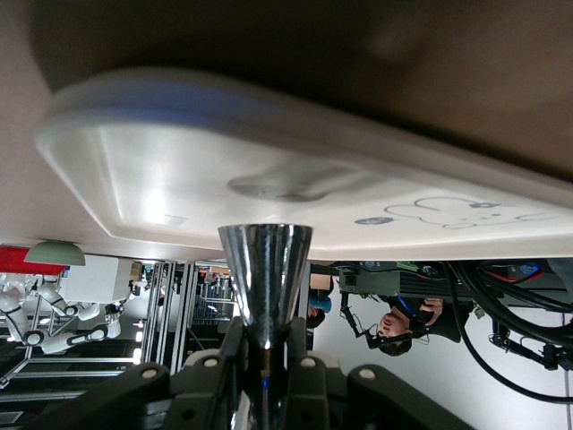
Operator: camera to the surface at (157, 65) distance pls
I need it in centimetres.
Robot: Estimated at 6.3 cm.
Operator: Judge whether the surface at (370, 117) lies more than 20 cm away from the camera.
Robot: no
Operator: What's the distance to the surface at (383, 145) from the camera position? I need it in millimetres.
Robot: The surface at (383, 145) sits about 73 mm away.
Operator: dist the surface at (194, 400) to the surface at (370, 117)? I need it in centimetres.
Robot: approx 8.4 cm
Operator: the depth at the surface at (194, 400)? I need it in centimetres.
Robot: Looks like 9.1 cm.
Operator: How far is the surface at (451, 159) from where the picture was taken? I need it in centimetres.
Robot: 8.1 cm.
